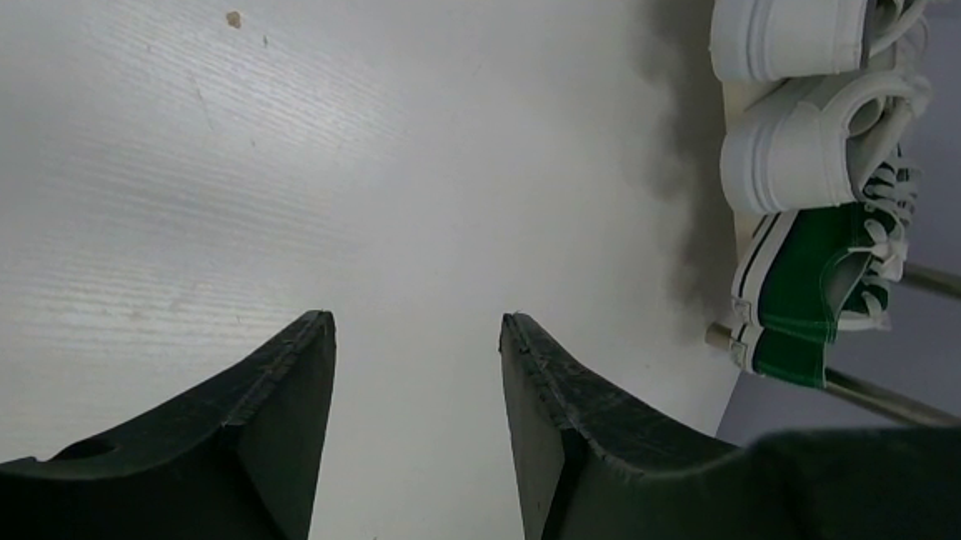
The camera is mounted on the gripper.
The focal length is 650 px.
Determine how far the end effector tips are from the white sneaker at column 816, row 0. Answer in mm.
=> 335 mm
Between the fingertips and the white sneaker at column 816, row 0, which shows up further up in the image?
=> the white sneaker at column 816, row 0
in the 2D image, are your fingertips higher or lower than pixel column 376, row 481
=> higher
